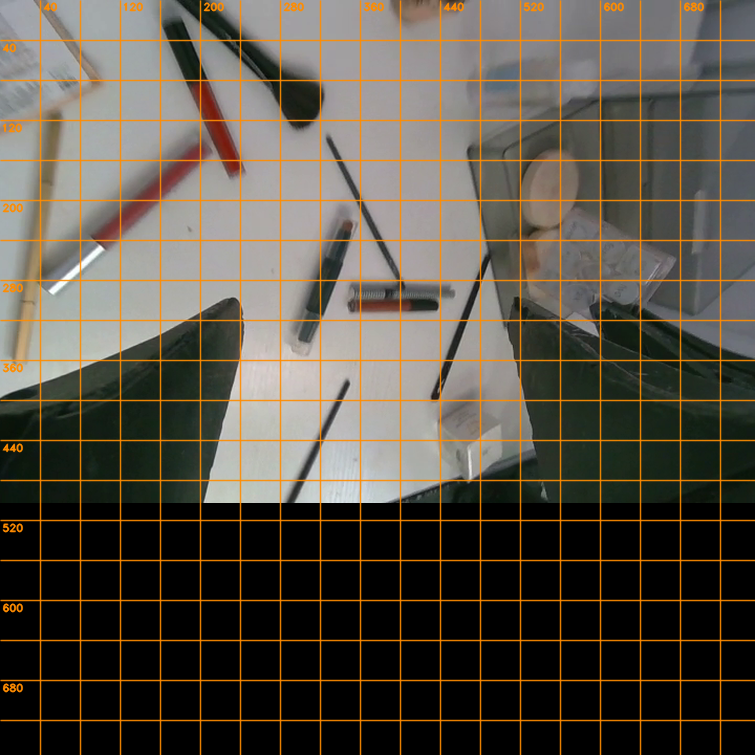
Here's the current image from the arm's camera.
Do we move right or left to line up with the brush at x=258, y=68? left
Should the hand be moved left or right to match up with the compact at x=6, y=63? left
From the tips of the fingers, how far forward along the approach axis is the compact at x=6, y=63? approximately 15 cm
